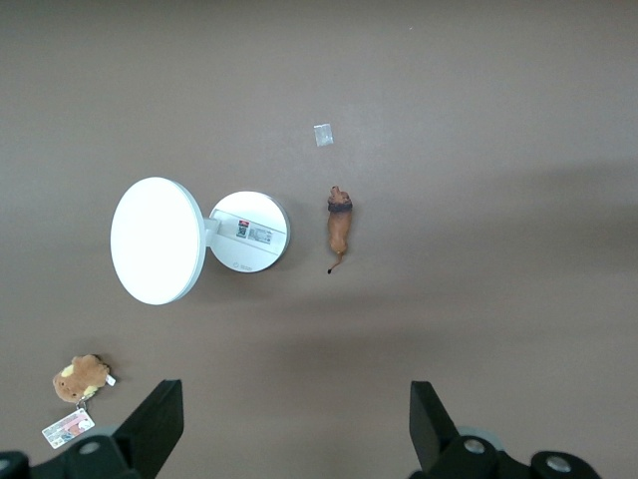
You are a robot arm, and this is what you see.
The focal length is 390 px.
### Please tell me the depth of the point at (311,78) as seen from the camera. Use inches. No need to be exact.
22

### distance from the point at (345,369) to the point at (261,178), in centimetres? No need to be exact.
32

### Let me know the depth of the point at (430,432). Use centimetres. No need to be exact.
12

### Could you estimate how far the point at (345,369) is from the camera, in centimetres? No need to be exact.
60

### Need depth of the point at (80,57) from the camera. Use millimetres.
581

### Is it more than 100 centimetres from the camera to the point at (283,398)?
no

